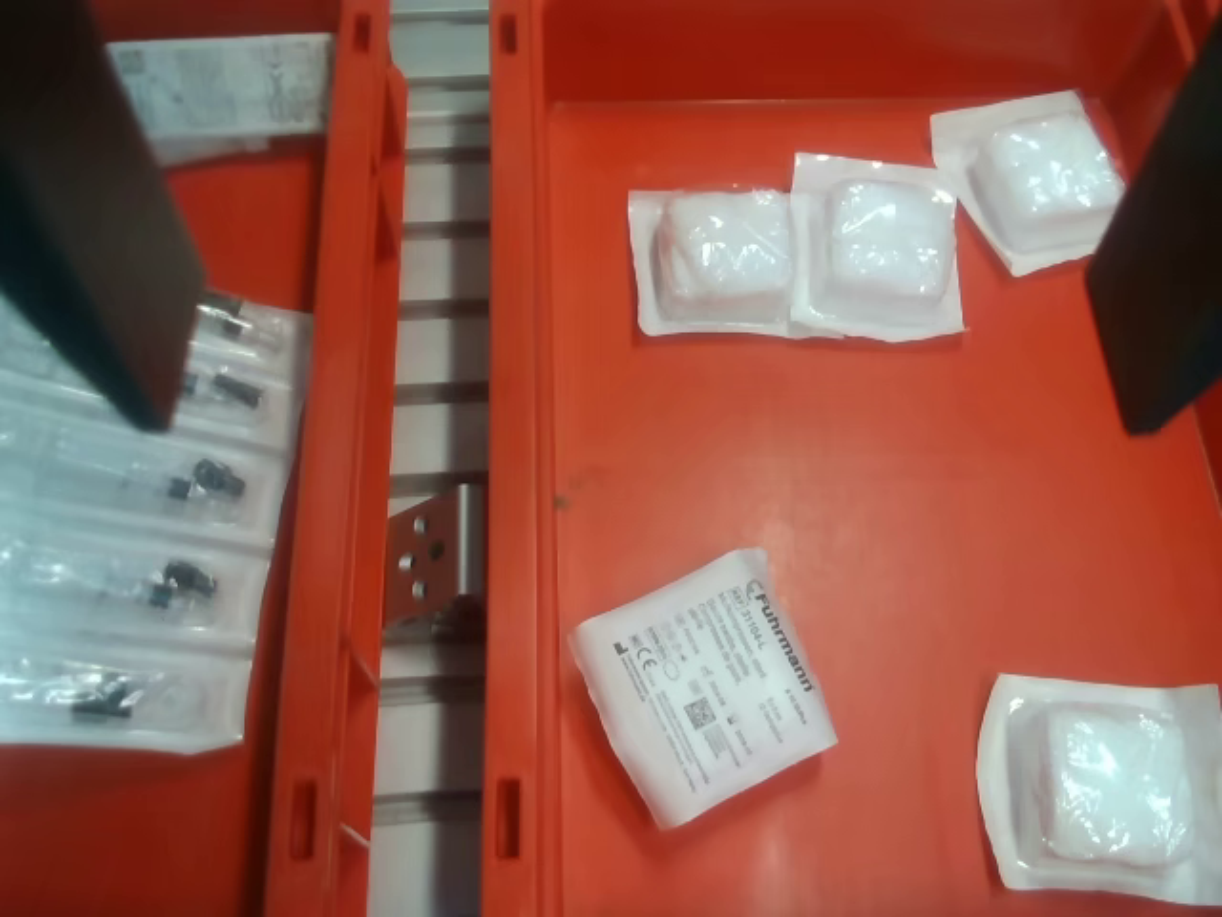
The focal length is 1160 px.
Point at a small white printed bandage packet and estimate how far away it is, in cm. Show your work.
Position in the image: (701, 682)
Edges: (659, 588), (751, 783)
Apparent span = sqrt((751 - 659)^2 + (783 - 588)^2) = 216 px
Physical span: about 6.9 cm
Distance from the camera = focal length * physical span / apparent span = 1160 * 6.9 / 216 = 37.1 cm
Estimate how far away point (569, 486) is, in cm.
44.5
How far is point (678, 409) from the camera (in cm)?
46.0
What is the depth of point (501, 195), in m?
0.418
